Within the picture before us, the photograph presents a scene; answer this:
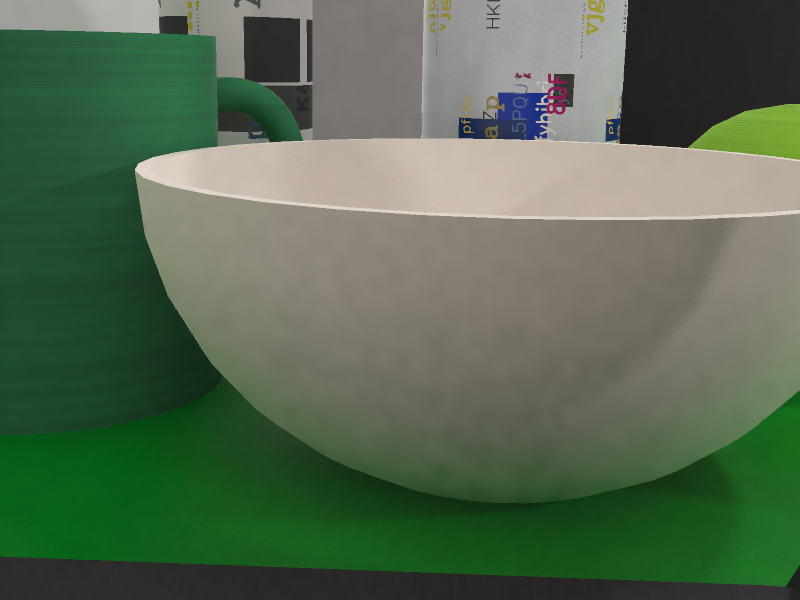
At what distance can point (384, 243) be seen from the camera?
164 mm

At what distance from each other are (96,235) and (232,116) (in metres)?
0.119

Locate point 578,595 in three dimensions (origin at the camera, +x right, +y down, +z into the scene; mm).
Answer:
(26, 43, 155)

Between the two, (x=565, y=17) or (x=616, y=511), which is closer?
(x=616, y=511)

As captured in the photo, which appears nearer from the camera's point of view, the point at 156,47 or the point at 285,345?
the point at 285,345

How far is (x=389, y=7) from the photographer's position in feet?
10.346

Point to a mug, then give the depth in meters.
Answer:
(86,221), 0.244 meters

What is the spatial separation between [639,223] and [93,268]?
0.139 m

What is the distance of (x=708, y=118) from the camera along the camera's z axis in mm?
753

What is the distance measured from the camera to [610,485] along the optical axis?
0.203m

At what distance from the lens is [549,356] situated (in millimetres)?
167

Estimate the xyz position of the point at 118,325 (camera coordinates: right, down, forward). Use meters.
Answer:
(-0.067, 0.006, 0.253)

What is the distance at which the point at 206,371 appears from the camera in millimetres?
281

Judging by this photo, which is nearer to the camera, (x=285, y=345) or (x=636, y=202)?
(x=285, y=345)

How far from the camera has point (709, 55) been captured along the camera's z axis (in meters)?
0.746

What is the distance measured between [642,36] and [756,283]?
0.652 metres

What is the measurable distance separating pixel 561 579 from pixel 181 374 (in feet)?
0.453

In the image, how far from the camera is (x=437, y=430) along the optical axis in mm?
181
